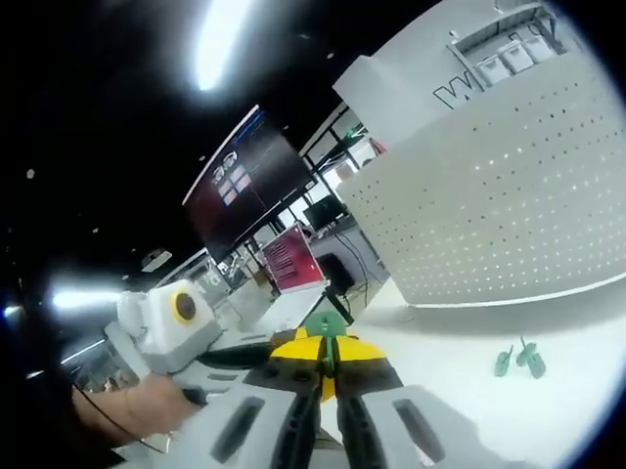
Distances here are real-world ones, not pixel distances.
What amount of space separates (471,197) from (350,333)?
497mm

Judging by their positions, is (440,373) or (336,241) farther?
(336,241)

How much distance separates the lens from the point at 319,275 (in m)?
0.737

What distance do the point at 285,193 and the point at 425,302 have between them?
0.523m

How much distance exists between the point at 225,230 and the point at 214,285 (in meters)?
5.512

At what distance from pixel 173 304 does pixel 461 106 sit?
38.8cm

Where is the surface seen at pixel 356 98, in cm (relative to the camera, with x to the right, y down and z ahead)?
(43.4, -201.3, 241.2)

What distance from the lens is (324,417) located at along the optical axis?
12.61 inches

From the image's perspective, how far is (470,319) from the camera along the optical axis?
1.097ft

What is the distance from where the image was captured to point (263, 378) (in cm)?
6.1

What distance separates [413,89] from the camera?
194.4 centimetres

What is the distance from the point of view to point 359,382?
0.061m

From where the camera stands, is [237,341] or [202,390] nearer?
[202,390]

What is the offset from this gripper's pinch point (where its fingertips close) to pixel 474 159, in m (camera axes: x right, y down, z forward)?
(0.204, -0.171, 0.098)

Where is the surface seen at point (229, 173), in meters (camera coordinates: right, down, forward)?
(-0.356, -0.246, 0.677)

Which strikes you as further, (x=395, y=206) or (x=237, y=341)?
(x=395, y=206)

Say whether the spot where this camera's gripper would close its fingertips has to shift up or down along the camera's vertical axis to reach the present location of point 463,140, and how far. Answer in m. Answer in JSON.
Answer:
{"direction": "up", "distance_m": 0.198}

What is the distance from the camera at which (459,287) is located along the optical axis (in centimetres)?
36.6

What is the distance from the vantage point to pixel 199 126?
6.078 feet

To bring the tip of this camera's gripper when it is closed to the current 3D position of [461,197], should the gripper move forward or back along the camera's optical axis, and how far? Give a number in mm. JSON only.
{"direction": "forward", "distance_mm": 147}

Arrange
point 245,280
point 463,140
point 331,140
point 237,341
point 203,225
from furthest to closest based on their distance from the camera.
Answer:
point 245,280
point 331,140
point 203,225
point 463,140
point 237,341

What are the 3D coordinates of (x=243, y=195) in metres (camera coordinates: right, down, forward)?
(-0.298, -0.159, 0.693)

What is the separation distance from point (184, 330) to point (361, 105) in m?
3.104

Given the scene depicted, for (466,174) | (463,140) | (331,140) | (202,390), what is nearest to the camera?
(202,390)

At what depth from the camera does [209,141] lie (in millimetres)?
2249

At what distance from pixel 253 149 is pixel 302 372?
0.697 metres

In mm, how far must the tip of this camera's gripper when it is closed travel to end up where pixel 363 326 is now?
500
